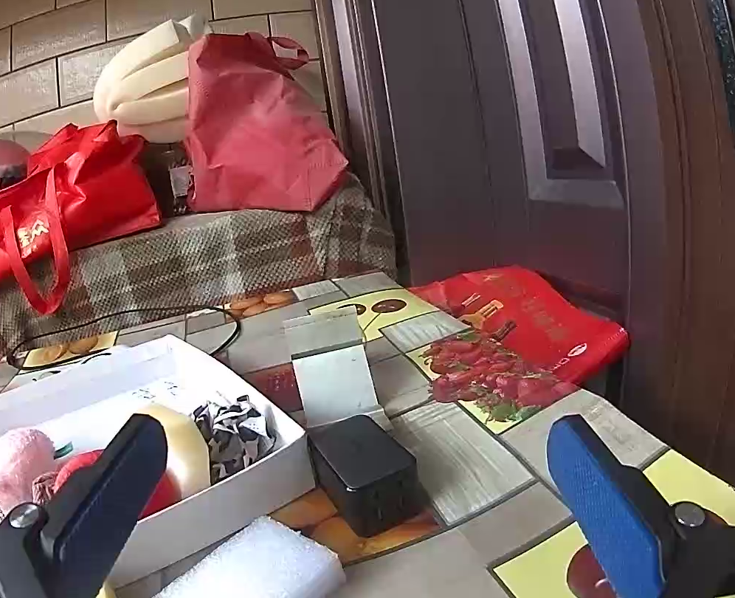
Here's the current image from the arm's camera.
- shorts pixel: No shorts visible.
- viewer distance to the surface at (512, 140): 0.694 m.
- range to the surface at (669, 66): 0.258 m.
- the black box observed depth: 0.209 m.
